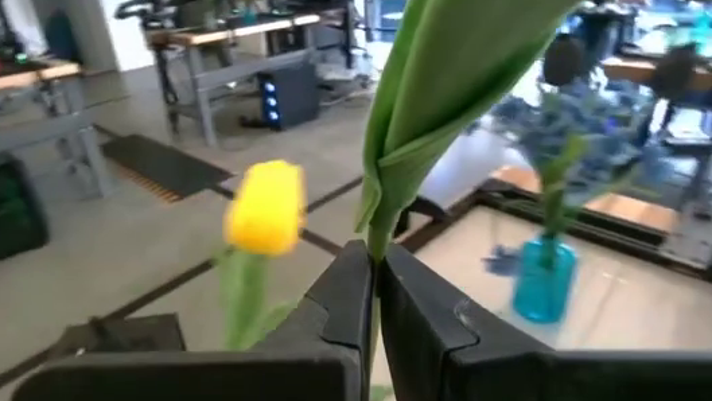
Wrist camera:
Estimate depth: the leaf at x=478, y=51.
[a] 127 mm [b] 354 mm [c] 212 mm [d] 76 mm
d
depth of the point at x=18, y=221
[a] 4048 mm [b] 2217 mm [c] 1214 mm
b
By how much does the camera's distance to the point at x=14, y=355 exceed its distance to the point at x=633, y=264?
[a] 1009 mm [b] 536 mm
a
